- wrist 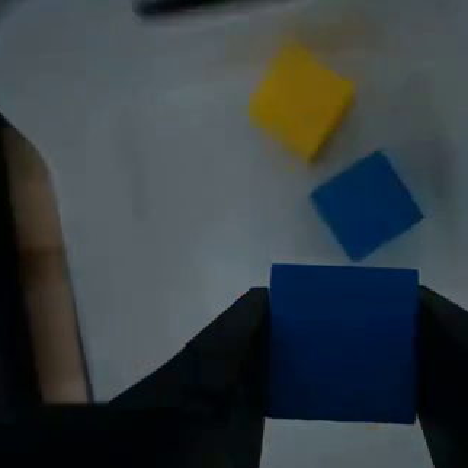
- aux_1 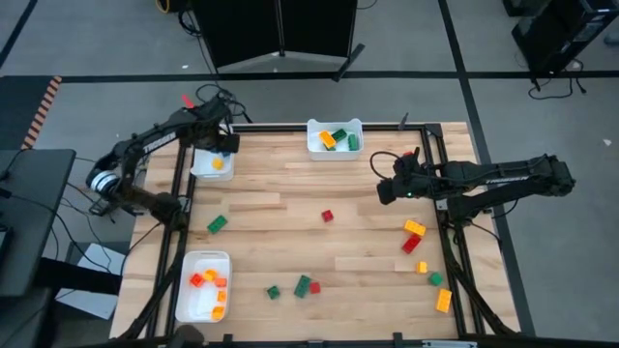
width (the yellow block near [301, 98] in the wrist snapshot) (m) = 0.033
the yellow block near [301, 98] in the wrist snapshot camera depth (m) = 0.173
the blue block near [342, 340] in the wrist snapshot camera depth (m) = 0.092
